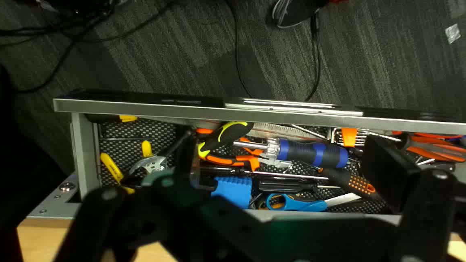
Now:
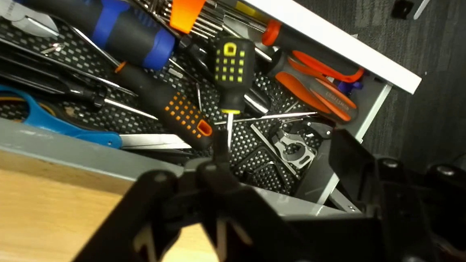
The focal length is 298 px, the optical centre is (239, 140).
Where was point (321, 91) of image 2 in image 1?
[439, 150]
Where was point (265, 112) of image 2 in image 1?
hidden
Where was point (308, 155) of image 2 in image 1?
hidden
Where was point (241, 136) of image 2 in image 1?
hidden
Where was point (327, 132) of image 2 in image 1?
[452, 170]
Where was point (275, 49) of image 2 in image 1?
[397, 134]
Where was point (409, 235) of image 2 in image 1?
on the gripper
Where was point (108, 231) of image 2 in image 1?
on the gripper
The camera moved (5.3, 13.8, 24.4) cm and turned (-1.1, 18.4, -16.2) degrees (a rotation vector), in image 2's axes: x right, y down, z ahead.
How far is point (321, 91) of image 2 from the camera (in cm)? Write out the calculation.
Same point in image 1: (439, 150)
Lens distortion: small
Corrected for the turn = (439, 150) rotated by (1.1, -18.4, 16.2) degrees = (314, 179)
Disparity in y = 179 - 91 = 88 px
Pixels from centre = 179 - 140 = 39 px
Depth = (focal length · move down - pixels from centre · move ahead) / disparity = (298 · 13.8 - 39 · 24.4) / 88 = (4112.4 - 951.6) / 88 = 3160.8 / 88 = 35.9 cm
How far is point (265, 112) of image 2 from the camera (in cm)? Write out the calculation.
Same point in image 1: hidden, so can't triangulate
Depth by eye ≈ 36.0 cm
